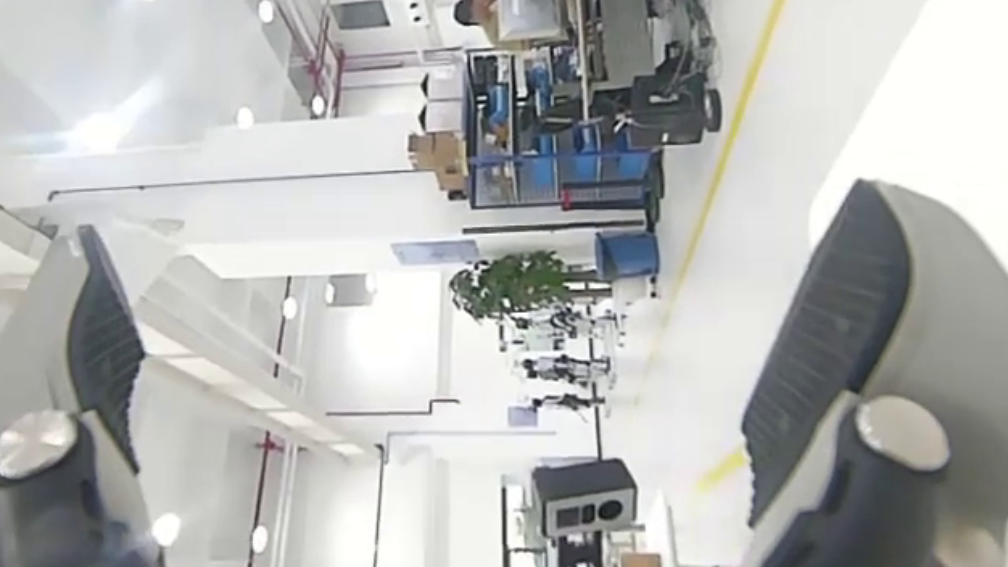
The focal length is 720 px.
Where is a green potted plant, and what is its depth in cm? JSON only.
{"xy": [512, 285], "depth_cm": 641.9}
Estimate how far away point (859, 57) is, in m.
2.267
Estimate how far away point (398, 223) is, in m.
6.039
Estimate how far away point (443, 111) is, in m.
5.804
